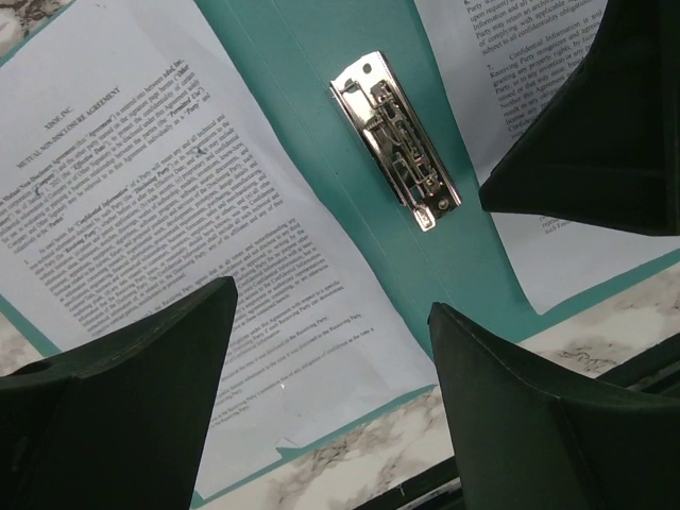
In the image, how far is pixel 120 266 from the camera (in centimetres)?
26.0

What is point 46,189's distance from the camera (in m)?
0.246

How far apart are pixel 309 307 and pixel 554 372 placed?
0.644 feet

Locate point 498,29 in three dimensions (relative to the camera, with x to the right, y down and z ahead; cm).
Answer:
(8.3, -12.2, 21.8)

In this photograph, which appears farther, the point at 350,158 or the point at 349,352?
the point at 349,352

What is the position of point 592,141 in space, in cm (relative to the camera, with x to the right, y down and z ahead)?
(9.3, -4.4, 15.3)

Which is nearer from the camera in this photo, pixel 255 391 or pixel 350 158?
pixel 350 158

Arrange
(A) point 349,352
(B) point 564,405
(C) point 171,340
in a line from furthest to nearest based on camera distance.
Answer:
(A) point 349,352 → (C) point 171,340 → (B) point 564,405

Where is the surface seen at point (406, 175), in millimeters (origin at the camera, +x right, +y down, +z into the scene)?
(37, -48, 239)

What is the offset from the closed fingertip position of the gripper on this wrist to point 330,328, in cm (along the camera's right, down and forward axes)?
(-0.1, 2.6, 12.4)

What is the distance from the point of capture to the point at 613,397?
2.57 inches

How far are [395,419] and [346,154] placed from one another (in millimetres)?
186

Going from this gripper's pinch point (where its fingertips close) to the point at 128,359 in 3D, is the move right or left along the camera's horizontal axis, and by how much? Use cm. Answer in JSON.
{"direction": "left", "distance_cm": 3.8}

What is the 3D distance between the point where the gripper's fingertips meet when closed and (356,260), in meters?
0.111

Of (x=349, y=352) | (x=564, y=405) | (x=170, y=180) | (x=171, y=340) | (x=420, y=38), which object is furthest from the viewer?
(x=349, y=352)

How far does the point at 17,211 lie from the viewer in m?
0.250

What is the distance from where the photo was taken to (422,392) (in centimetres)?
28.9

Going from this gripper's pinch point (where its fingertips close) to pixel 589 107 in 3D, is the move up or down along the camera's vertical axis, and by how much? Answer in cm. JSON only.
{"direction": "up", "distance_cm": 7.3}

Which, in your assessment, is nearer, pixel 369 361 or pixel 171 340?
pixel 171 340

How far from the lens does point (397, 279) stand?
0.864ft

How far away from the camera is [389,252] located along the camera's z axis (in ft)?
0.846

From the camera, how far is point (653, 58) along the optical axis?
0.404ft

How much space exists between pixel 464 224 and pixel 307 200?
0.096 meters

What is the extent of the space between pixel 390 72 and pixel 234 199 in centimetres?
11.4

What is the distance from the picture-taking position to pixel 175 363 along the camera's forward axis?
105 millimetres

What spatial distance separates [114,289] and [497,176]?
0.777 ft

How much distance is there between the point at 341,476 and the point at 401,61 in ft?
0.941
